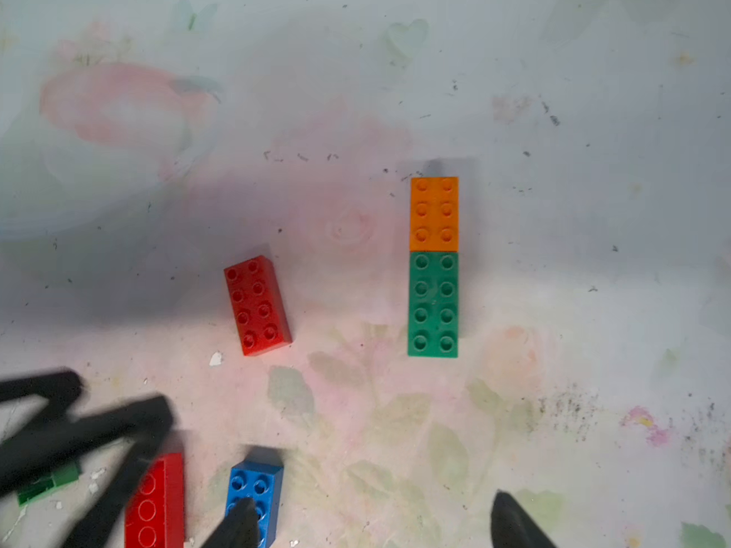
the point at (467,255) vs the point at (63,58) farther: the point at (63,58)
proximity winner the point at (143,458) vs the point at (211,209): the point at (143,458)
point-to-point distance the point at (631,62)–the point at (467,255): 192 millimetres
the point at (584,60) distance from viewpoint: 307 millimetres
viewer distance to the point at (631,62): 302 millimetres
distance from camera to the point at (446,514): 252 millimetres
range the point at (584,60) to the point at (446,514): 338 millimetres
